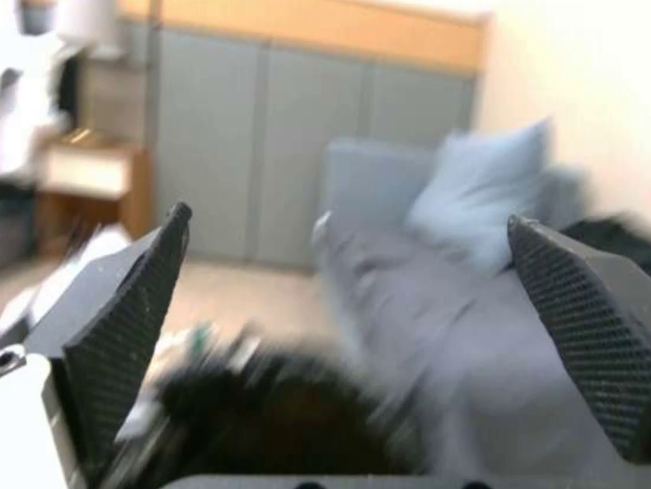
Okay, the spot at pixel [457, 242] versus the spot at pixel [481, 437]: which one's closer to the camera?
the spot at pixel [481, 437]
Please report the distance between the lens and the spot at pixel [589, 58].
1.23 m
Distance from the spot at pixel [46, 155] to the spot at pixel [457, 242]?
1.75 m
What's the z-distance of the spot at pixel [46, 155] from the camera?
1.68 m
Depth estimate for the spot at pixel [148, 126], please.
1.88 m
